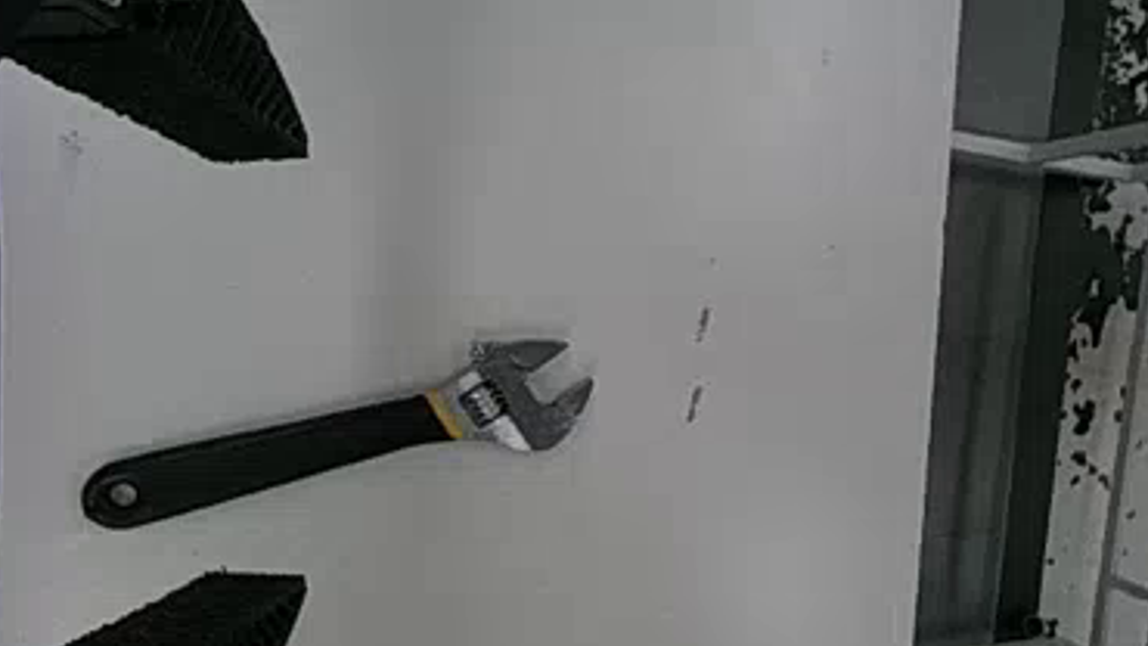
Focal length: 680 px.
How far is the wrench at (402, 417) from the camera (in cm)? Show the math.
Actual size: about 19.0 cm
Edge pixels: (90, 475), (593, 382)
Size in the image = sqrt((593 - 90)^2 + (475 - 382)^2) = 512 px
Distance = focal length * actual size / size in the image = 680 * 19.0 / 512 = 25.2 cm
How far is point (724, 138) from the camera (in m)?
0.303
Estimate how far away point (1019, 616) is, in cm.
144.4
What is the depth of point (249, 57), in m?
0.138
